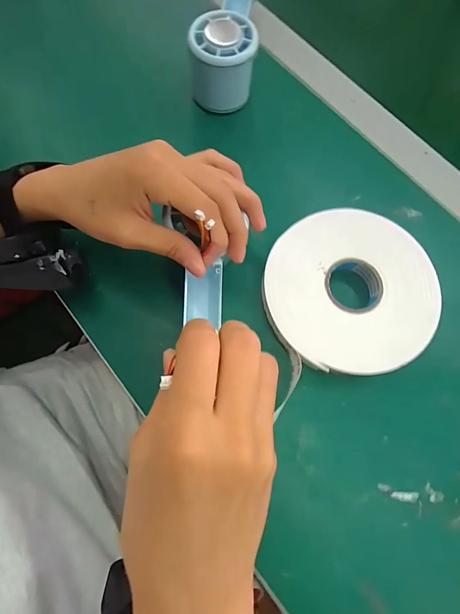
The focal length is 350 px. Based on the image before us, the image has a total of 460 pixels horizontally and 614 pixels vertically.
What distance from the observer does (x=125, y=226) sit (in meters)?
0.196

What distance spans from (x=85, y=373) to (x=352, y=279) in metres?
0.306

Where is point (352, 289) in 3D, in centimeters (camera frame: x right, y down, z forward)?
(9.8, -1.6, 28.3)

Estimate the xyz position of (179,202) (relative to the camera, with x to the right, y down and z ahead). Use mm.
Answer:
(-28, -59, 187)

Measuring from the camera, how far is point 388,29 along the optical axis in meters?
0.898

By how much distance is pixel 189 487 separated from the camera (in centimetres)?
12.0

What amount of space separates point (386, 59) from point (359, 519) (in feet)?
3.893

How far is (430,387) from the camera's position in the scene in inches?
10.77

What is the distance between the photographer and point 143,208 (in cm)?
19.5

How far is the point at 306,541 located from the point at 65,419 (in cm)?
25.6

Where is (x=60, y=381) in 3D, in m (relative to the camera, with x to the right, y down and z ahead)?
(-0.186, 0.078, 0.387)

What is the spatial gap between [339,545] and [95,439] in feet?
0.822

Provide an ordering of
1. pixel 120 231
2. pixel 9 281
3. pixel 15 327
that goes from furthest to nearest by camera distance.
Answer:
pixel 15 327
pixel 9 281
pixel 120 231

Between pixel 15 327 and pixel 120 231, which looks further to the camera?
pixel 15 327

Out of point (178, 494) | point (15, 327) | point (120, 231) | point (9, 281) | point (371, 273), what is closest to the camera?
point (178, 494)

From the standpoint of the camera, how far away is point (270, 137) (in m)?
0.427

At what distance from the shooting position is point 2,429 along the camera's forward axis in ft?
1.042

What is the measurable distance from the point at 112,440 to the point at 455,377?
13.09 inches

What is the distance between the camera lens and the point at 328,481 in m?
0.250

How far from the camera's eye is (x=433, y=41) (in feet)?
2.966

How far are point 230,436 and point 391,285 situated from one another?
192 millimetres

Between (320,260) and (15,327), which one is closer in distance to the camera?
(320,260)

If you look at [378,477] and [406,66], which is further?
[406,66]
